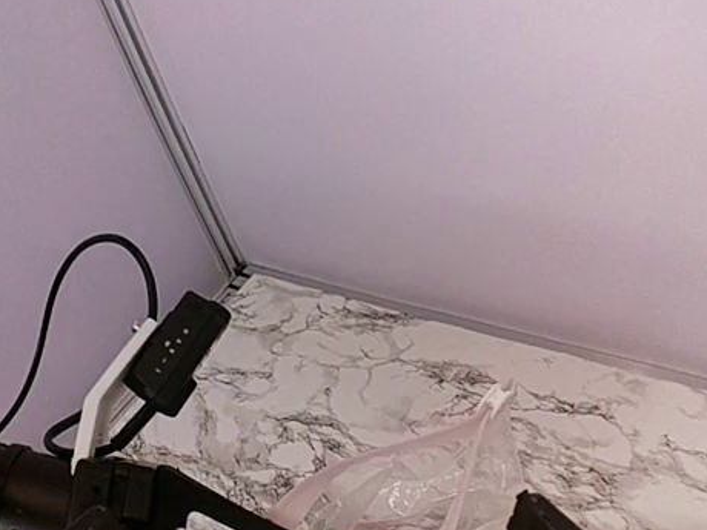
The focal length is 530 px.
**Identify whichever of point [112, 234] and point [148, 458] lies farther from the camera. Answer in a sentence.**
Of point [112, 234] and point [148, 458], the one with the larger depth is point [112, 234].

**Is point [597, 245] or point [53, 178] the nearer one? Answer in a sentence.**
When point [597, 245] and point [53, 178] are compared by distance to the camera, the closer is point [597, 245].

**Could you check if point [434, 320] is closer to the camera than 140 cm? Yes or no?**
yes

**Guess how far point [417, 374] is from the lens. Answer in a sentence.**
Point [417, 374] sits 62.8 cm from the camera.

